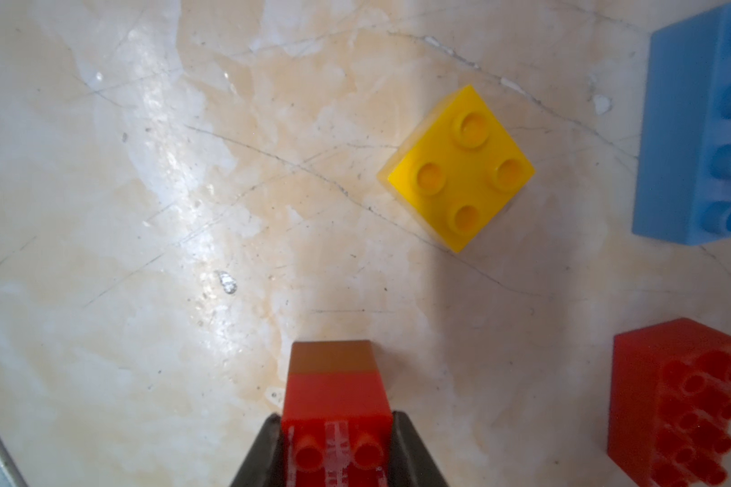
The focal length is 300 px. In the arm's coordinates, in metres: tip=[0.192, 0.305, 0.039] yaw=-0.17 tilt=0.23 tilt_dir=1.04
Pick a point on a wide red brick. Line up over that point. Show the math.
Wide red brick: pixel (675, 409)
Where the gripper would land: (335, 439)
Offset right in the picture: about 0.136 m
Offset up in the picture: about -0.008 m, after correcting for the viewing angle (in raw pixels, the point is above the landing spot)
Picture right, in the arm's axes = (cos(yaw), sin(yaw)) = (cos(-0.17), sin(-0.17)) = (0.986, -0.169)
Picture up, in the arm's axes = (-sin(yaw), cos(yaw)) = (0.169, 0.986)
Move = offset right * picture right + offset up * picture up = 0.136 * (0.986, -0.169) + (-0.008) * (0.169, 0.986) = (0.133, -0.031) m
New position = tip + move = (0.192, 0.305) + (0.133, -0.031) = (0.325, 0.274) m
Length of the move = sqrt(0.133^2 + (-0.031)^2) = 0.137 m
Lined up to begin with (within 0.02 m)? 0.137 >= 0.02, so no
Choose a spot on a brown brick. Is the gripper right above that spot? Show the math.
Brown brick: pixel (331, 354)
Where the gripper would land: (335, 439)
Offset right in the picture: about 0.000 m
Offset up in the picture: about 0.016 m
Picture right, in the arm's axes = (cos(yaw), sin(yaw)) = (cos(-0.17), sin(-0.17)) = (0.986, -0.169)
Picture up, in the arm's axes = (-sin(yaw), cos(yaw)) = (0.169, 0.986)
Move = offset right * picture right + offset up * picture up = 0.000 * (0.986, -0.169) + 0.016 * (0.169, 0.986) = (0.003, 0.016) m
New position = tip + move = (0.192, 0.305) + (0.003, 0.016) = (0.195, 0.321) m
Length of the move = sqrt(0.003^2 + 0.016^2) = 0.016 m
Lined up (within 0.02 m)? 0.016 < 0.02, so yes
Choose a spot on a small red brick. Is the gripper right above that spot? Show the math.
Small red brick: pixel (336, 395)
Where the gripper would land: (335, 439)
Offset right in the picture: about 0.000 m
Offset up in the picture: about 0.016 m
Picture right, in the arm's axes = (cos(yaw), sin(yaw)) = (cos(-0.17), sin(-0.17)) = (0.986, -0.169)
Picture up, in the arm's axes = (-sin(yaw), cos(yaw)) = (0.169, 0.986)
Move = offset right * picture right + offset up * picture up = 0.000 * (0.986, -0.169) + 0.016 * (0.169, 0.986) = (0.003, 0.016) m
New position = tip + move = (0.192, 0.305) + (0.003, 0.016) = (0.195, 0.321) m
Length of the move = sqrt(0.003^2 + 0.016^2) = 0.016 m
Lined up (within 0.02 m)? 0.016 < 0.02, so yes
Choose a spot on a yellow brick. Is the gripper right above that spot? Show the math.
Yellow brick: pixel (462, 168)
Where the gripper would land: (335, 439)
Offset right in the picture: about 0.038 m
Offset up in the picture: about 0.076 m
Picture right, in the arm's axes = (cos(yaw), sin(yaw)) = (cos(-0.17), sin(-0.17)) = (0.986, -0.169)
Picture up, in the arm's axes = (-sin(yaw), cos(yaw)) = (0.169, 0.986)
Move = offset right * picture right + offset up * picture up = 0.038 * (0.986, -0.169) + 0.076 * (0.169, 0.986) = (0.050, 0.069) m
New position = tip + move = (0.192, 0.305) + (0.050, 0.069) = (0.242, 0.374) m
Length of the move = sqrt(0.050^2 + 0.069^2) = 0.085 m
Lined up (within 0.02 m)? 0.085 >= 0.02, so no
